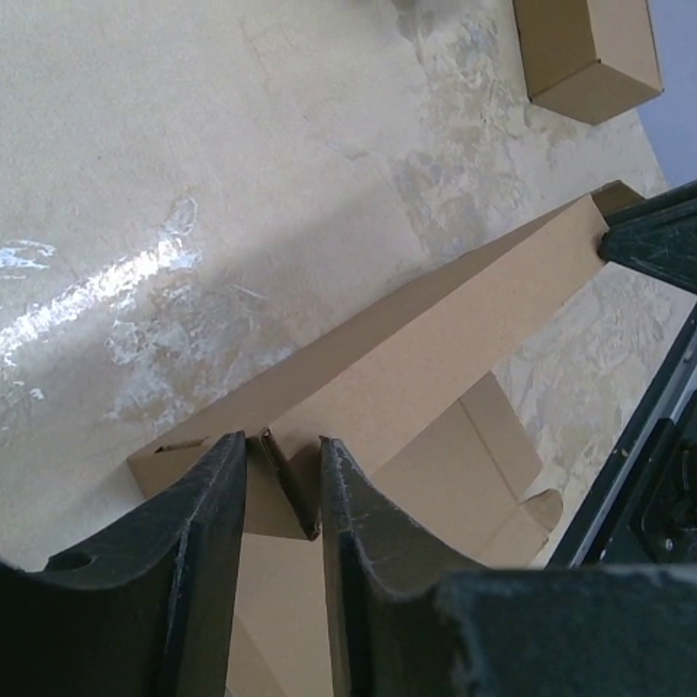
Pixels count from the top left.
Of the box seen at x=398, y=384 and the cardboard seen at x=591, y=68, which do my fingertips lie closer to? box
